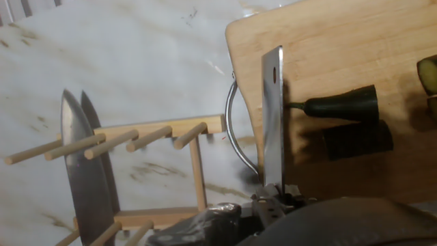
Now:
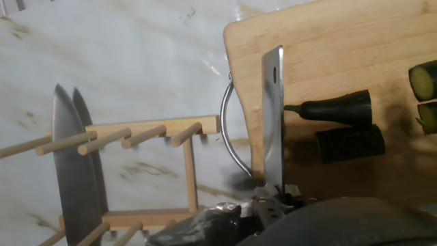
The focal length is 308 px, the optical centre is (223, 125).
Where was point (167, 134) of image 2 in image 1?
[173, 135]
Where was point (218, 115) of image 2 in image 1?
[223, 114]
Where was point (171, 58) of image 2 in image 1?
[175, 59]
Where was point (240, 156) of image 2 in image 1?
[246, 154]
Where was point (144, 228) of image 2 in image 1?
[155, 227]
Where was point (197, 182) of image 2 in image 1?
[205, 181]
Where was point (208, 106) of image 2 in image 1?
[213, 105]
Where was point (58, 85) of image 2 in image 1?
[66, 90]
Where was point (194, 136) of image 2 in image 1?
[200, 135]
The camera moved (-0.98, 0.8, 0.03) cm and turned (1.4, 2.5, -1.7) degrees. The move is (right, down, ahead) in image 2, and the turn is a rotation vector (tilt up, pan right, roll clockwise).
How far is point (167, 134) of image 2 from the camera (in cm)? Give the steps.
Match in image 1: (173, 135)
Lens distortion: small
Corrected for the turn = (173, 135) rotated by (-1.4, -2.5, 1.7) degrees = (159, 141)
Parallax in x = 159 - 167 = -8 px, too small to triangulate
Depth by eye ≈ 35.7 cm
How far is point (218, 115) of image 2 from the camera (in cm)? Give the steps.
Match in image 1: (223, 114)
Lens distortion: small
Corrected for the turn = (223, 114) rotated by (-1.4, -2.5, 1.7) degrees = (210, 121)
Parallax in x = 210 - 218 = -8 px, too small to triangulate
Depth by eye ≈ 36.3 cm
